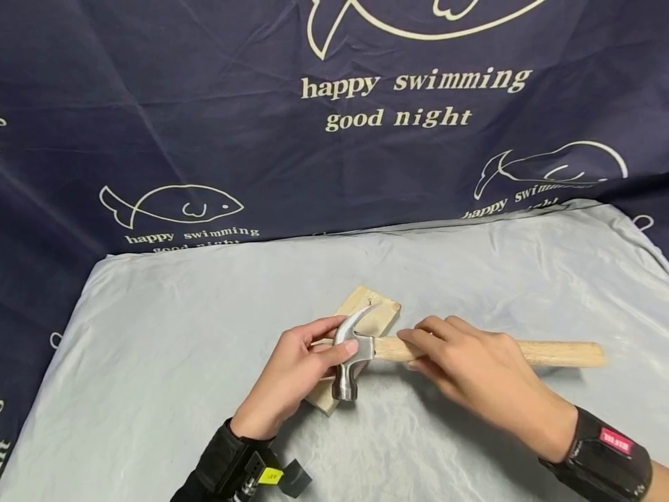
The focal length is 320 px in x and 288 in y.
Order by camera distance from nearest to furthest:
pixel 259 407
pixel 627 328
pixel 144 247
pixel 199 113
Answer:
pixel 259 407, pixel 199 113, pixel 627 328, pixel 144 247

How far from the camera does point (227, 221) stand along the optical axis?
0.585m

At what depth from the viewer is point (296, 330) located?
1.233ft

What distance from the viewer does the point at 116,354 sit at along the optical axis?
514mm

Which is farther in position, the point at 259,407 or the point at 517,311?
the point at 517,311

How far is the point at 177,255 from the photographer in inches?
25.46

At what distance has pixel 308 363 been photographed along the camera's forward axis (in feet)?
1.108

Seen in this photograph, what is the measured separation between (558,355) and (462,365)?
0.591 ft

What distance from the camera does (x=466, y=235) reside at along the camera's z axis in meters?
0.648

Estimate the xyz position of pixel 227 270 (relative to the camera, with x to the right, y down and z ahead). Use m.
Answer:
(-0.206, 0.042, 0.616)

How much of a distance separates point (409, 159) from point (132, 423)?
56.7 centimetres

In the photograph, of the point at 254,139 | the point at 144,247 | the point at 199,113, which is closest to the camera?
the point at 199,113

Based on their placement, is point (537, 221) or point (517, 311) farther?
point (537, 221)

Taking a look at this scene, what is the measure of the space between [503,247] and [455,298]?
0.529 feet

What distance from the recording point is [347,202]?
532 mm

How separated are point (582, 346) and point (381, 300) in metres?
0.255

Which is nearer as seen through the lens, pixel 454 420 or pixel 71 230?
pixel 454 420

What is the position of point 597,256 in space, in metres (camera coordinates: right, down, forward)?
(0.465, 0.010, 0.597)

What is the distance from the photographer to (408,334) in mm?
380

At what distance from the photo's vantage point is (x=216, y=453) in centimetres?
29.3

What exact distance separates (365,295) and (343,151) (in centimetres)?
24.8

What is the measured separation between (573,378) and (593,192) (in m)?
0.394

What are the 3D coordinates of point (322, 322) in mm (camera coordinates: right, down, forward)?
(-15, 97, 396)
